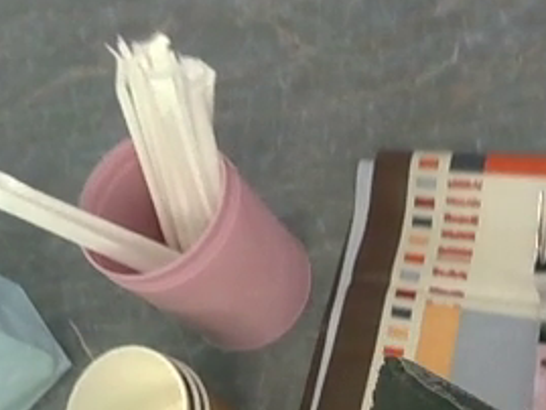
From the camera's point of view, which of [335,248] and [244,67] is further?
[244,67]

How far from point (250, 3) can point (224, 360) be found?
33.8 centimetres

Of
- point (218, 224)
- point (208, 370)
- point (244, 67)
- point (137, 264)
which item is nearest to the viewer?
point (218, 224)

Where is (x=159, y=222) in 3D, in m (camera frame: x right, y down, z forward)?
(-0.082, 0.012, 0.564)

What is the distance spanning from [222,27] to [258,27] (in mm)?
38

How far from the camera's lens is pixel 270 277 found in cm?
54.1

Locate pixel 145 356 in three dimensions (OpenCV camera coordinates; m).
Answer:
(-0.081, 0.096, 0.492)

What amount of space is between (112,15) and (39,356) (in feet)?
1.234

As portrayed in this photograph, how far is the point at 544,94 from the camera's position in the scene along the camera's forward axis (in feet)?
1.970

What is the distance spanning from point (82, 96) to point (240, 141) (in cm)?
19.7

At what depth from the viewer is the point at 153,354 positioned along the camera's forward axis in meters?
0.484

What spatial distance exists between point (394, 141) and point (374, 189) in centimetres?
4.6

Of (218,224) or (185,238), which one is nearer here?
(218,224)

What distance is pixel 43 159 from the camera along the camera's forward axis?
0.764 m

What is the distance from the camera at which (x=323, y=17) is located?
0.707 metres

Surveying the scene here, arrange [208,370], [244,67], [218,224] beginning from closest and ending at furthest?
[218,224]
[208,370]
[244,67]

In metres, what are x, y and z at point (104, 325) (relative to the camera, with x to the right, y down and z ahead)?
(-0.142, 0.101, 0.652)

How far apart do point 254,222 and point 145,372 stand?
12.2cm

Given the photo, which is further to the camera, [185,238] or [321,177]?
[321,177]

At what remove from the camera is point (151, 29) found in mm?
784

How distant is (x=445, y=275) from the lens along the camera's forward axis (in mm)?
563

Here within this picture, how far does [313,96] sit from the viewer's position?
674 mm

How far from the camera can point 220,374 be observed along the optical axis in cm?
59.4
